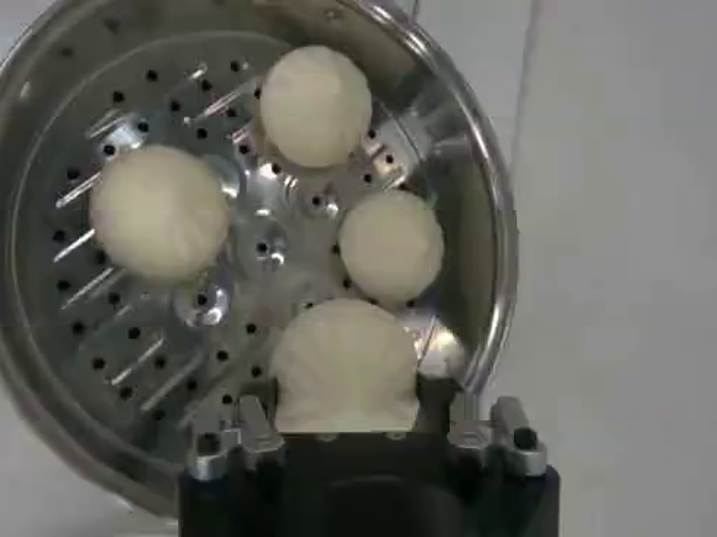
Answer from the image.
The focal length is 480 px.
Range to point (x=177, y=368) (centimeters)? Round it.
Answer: Approximately 28 cm.
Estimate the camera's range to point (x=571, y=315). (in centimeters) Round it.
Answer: Approximately 47 cm.
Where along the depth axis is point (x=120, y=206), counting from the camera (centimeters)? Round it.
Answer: Approximately 23 cm.
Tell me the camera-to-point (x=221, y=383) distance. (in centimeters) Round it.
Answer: Approximately 29 cm.
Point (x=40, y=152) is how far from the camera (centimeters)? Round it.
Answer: Approximately 25 cm.
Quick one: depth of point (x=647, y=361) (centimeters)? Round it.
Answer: Approximately 47 cm.
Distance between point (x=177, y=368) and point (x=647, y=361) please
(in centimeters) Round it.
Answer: Approximately 43 cm.
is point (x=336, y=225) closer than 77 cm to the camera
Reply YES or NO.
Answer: YES.
